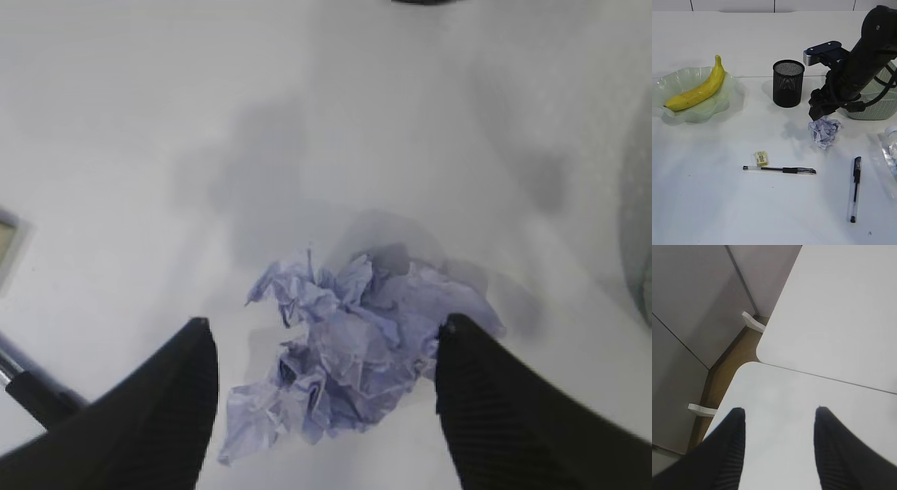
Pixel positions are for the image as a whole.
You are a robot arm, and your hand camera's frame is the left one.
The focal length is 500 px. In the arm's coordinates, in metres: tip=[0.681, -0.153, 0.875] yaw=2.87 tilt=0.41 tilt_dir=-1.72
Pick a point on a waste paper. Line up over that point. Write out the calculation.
Waste paper: pixel (357, 351)
Where the gripper would land: (327, 304)
Error right in the image ≈ 0.009 m
Error up in the image ≈ -0.013 m
Image right, in the arm's axes = (cos(yaw), sin(yaw)) = (cos(2.87), sin(2.87)) = (-0.963, 0.268)
Image up, in the arm's axes = (-sin(yaw), cos(yaw)) = (-0.268, -0.963)
Move = error right · image right + error up · image up = 0.009 · (-0.963, 0.268) + (-0.013) · (-0.268, -0.963) = (-0.005, 0.015) m
New position = tip + move = (0.681, -0.153) + (-0.005, 0.015) = (0.676, -0.138) m
Length of the move = √((-0.005)² + 0.015²) = 0.016 m
Lined up before moving (within 0.02 m)? 0.016 < 0.02, so yes
